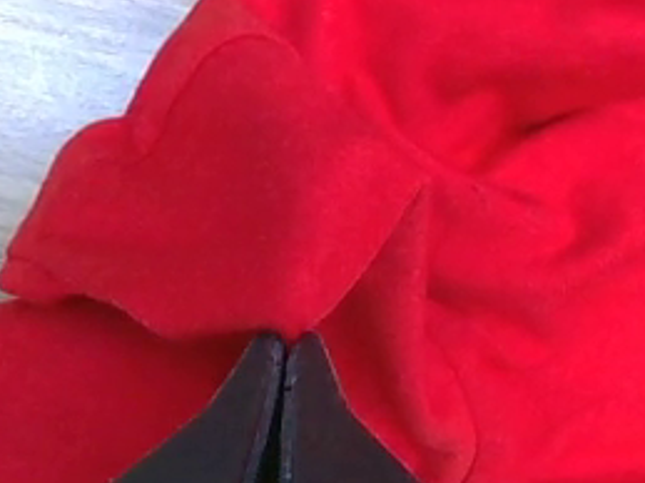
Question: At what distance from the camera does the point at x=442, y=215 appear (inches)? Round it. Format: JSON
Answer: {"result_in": 10}

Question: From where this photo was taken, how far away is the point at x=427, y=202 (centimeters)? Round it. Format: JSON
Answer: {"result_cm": 24}

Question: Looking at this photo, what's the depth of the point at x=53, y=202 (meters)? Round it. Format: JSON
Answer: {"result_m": 0.22}

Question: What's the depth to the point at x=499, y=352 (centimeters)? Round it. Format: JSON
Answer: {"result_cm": 26}

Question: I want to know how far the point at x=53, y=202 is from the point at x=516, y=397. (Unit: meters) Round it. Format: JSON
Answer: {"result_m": 0.13}

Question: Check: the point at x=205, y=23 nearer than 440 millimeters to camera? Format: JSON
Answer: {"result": true}

